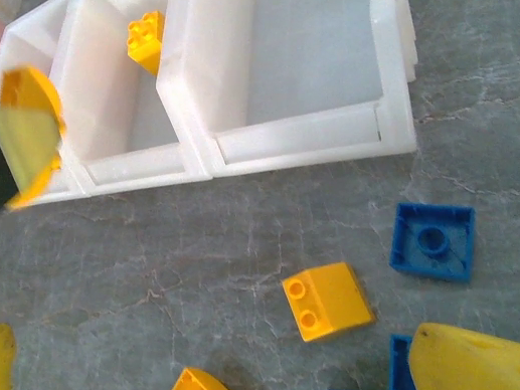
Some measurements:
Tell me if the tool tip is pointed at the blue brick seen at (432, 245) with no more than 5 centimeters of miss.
nope
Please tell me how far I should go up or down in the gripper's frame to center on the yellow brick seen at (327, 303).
It's 5.9 centimeters down.
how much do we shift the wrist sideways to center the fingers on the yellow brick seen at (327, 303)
Maybe 5.6 centimeters to the right.
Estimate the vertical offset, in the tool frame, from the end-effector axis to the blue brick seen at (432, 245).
Move the gripper 2.9 centimeters down.
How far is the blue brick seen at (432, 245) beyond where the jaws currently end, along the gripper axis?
8.5 centimeters along the approach axis.
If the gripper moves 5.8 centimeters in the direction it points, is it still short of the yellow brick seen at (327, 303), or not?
yep
